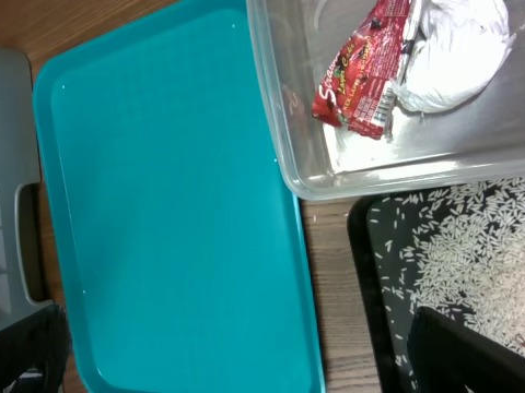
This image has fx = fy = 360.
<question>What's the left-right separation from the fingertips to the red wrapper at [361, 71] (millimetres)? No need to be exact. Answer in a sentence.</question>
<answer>The lateral shift required before the jaws line up with the red wrapper at [361, 71] is 91 mm right.</answer>
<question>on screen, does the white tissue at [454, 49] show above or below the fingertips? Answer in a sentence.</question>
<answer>The white tissue at [454, 49] appears above the fingertips in the shot.</answer>
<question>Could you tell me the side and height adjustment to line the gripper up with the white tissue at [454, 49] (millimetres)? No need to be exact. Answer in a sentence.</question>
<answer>The planar move that aligns the end effector with the white tissue at [454, 49] is 137 mm right and 63 mm up.</answer>
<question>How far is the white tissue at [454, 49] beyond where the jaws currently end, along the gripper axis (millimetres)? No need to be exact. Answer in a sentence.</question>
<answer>Depth-wise, along the approach, the white tissue at [454, 49] lies in front of the fingers by 171 mm.</answer>
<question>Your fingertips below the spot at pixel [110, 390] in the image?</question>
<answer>No.</answer>
